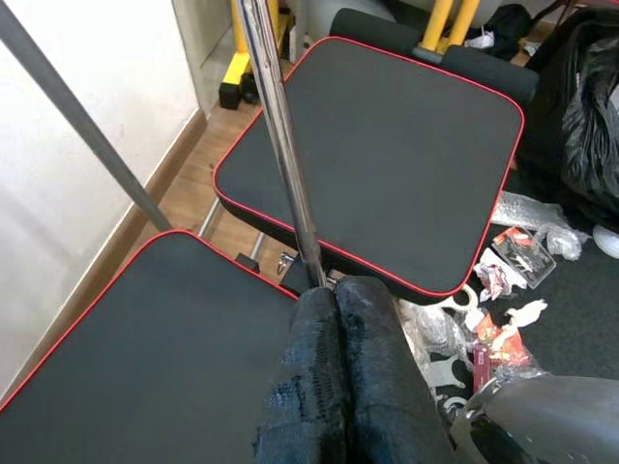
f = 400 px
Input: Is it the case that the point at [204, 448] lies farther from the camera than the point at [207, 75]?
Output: no
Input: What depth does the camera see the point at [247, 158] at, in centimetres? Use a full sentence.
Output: The estimated depth of the point at [247, 158] from the camera is 40.9 cm.
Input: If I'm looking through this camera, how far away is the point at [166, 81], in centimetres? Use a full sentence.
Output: The distance between the lens and the point at [166, 81] is 85.2 cm.
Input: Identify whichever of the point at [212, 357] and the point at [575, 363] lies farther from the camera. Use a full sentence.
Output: In terms of distance to the camera, between the point at [212, 357] and the point at [575, 363] the larger belongs to the point at [575, 363].
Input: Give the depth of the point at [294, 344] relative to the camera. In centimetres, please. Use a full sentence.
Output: Along the camera's viewing axis, the point at [294, 344] is 7.5 cm out.
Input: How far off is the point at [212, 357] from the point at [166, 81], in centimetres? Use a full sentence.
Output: The Euclidean distance from the point at [166, 81] to the point at [212, 357] measures 73.2 cm.
